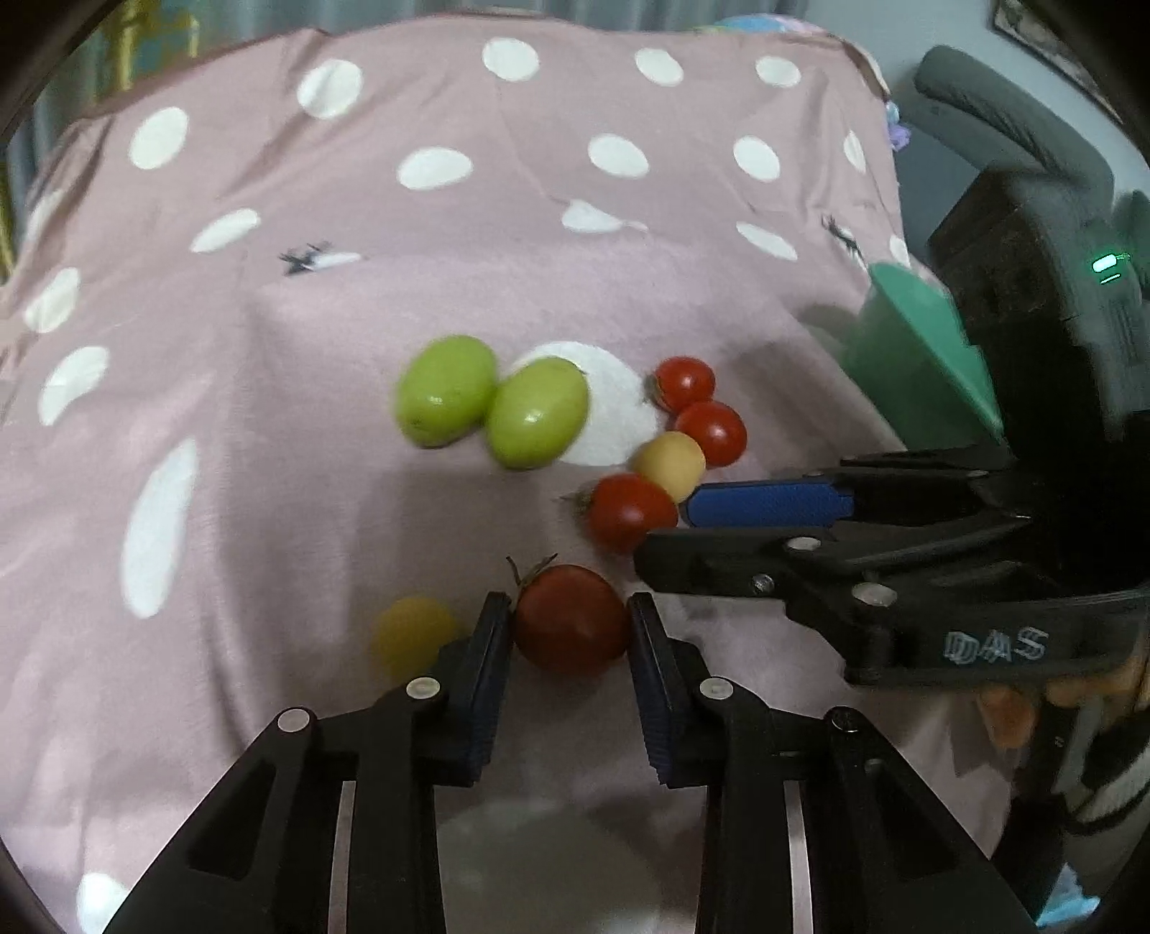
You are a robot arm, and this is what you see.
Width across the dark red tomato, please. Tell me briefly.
Looks like 2.9 centimetres.

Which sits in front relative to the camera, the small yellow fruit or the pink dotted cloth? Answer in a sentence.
I'd say the small yellow fruit.

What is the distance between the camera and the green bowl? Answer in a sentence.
Its depth is about 14.9 centimetres.

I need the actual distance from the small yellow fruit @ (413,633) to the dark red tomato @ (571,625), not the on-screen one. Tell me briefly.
Roughly 4.7 centimetres.

